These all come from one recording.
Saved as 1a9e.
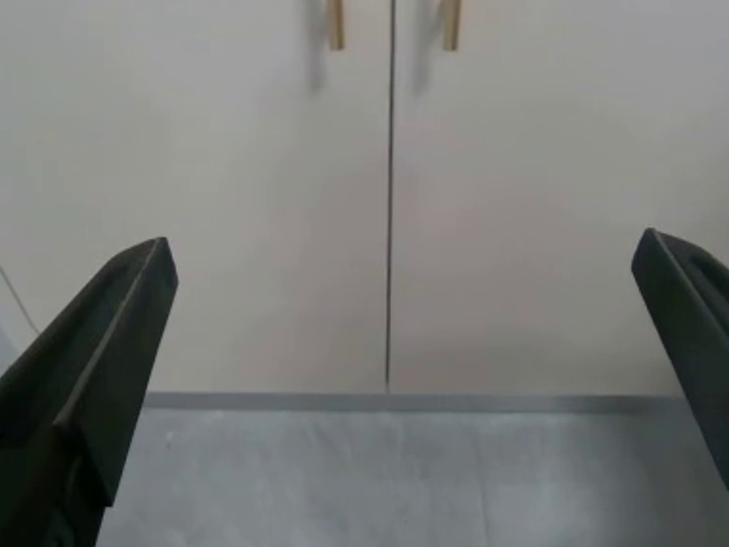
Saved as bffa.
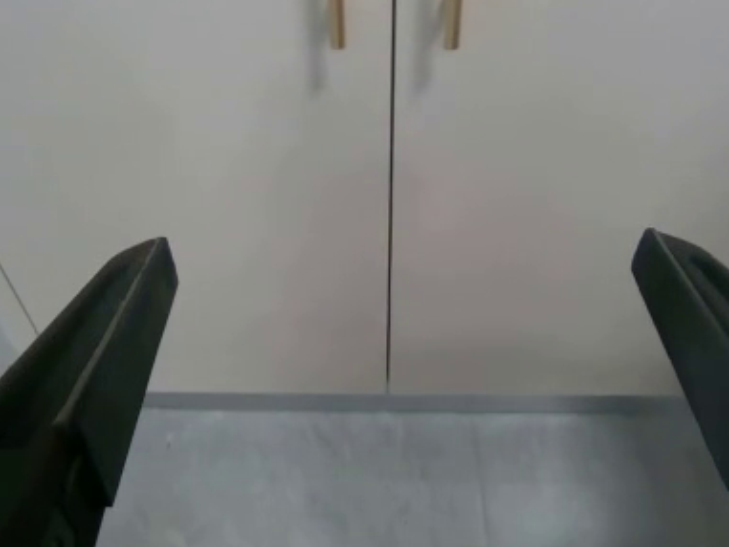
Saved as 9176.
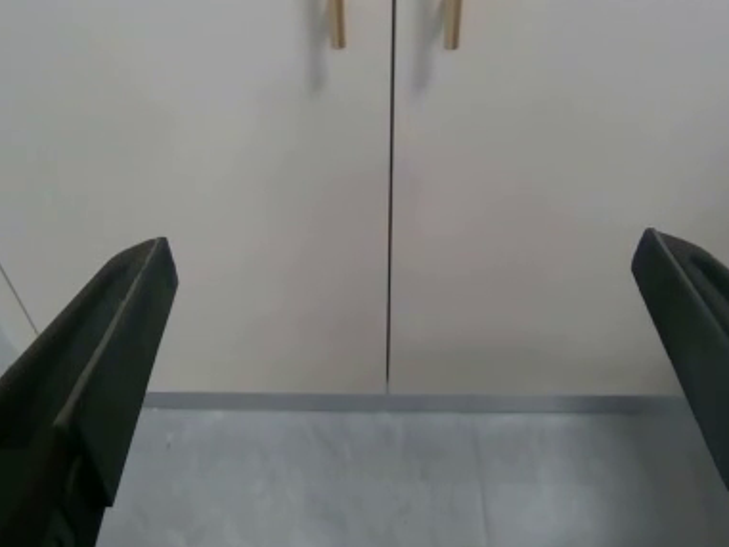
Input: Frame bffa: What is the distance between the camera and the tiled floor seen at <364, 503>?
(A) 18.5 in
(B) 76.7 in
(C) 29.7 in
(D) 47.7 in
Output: (C) 29.7 in
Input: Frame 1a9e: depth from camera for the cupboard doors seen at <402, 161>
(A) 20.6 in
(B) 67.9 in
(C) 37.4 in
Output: (A) 20.6 in
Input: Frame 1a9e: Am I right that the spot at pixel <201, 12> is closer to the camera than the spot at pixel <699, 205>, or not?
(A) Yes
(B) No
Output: (A) Yes
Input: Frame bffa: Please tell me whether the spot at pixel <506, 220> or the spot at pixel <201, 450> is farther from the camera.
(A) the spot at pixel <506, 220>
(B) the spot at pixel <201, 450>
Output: (B) the spot at pixel <201, 450>
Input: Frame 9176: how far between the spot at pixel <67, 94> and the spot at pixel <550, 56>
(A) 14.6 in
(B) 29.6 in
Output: (A) 14.6 in
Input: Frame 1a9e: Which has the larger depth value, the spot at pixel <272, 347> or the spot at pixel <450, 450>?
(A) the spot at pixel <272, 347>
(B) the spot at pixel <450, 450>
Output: (B) the spot at pixel <450, 450>
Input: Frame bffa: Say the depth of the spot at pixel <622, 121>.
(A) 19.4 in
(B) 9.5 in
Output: (A) 19.4 in
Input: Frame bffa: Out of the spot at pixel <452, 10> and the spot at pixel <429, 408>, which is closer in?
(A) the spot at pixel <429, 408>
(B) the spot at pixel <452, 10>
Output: (B) the spot at pixel <452, 10>
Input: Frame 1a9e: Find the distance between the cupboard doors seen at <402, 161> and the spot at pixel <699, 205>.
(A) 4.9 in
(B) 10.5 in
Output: (B) 10.5 in
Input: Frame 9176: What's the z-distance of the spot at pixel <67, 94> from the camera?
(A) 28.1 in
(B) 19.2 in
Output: (B) 19.2 in
